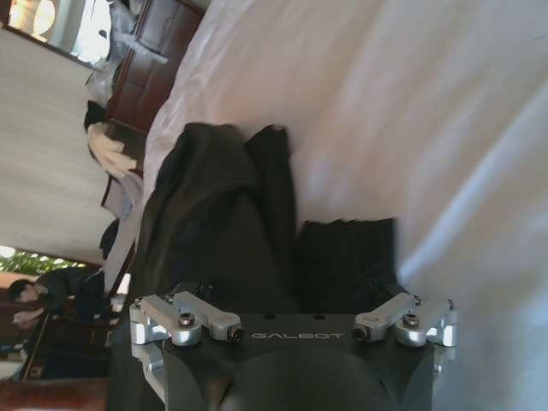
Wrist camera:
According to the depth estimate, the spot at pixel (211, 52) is 0.92m from the camera.
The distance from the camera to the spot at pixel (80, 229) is 4.02m.
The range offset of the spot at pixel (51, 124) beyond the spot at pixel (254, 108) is 2.74m.
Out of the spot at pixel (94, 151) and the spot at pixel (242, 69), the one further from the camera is the spot at pixel (94, 151).
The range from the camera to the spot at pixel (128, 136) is 3.01m.
